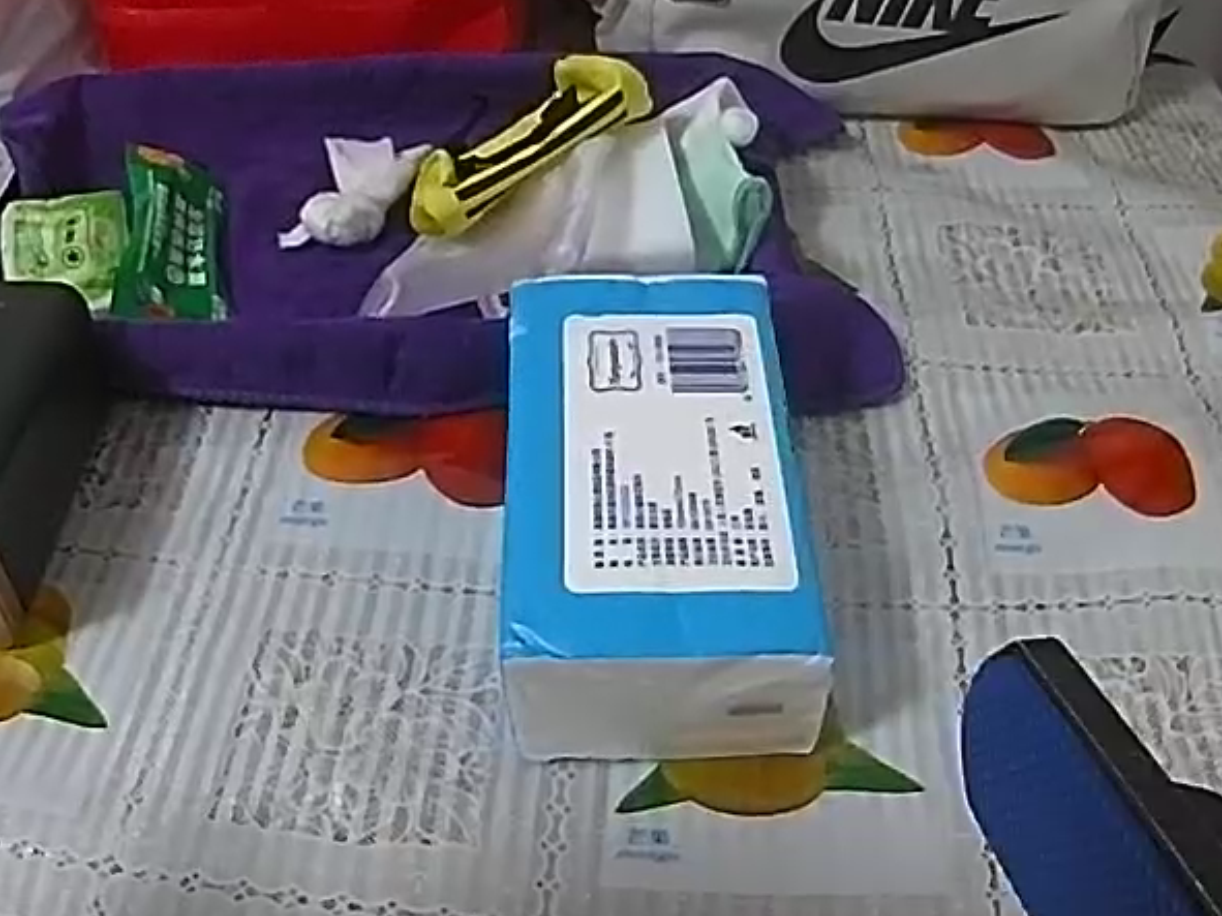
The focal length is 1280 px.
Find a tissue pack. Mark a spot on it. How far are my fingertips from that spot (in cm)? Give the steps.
Where the fingertips would meet: pixel (447, 630), depth ≈ 12.9 cm
Tissue pack: pixel (660, 509), depth ≈ 35.0 cm
Forward = object depth − fingertip depth = 35.0 − 12.9 = 22.1 cm
Right of the fingertips ≈ 6.2 cm
Down from the fingertips ≈ 2.8 cm
Total distance = √(forward² + right² + down²) = √(22.1² + 6.2² + 2.8²) = 23.1 cm
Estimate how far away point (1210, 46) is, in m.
0.723
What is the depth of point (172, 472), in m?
0.459
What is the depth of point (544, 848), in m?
0.328
